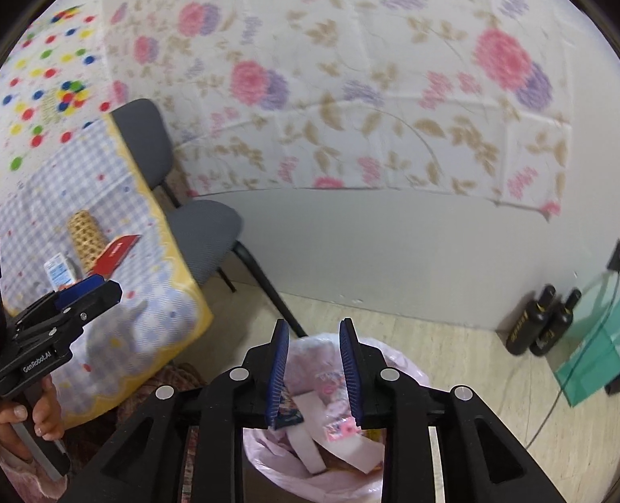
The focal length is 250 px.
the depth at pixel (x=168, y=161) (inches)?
Maybe 21.4 in.
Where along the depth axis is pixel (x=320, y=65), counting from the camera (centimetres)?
Estimated at 36.6 cm.
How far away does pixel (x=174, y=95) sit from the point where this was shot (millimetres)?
Roughly 529 mm from the viewpoint.
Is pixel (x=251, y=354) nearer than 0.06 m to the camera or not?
No
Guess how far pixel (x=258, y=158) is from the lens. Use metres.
0.569 m.
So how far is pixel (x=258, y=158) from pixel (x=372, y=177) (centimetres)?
It comes to 27.9 cm.
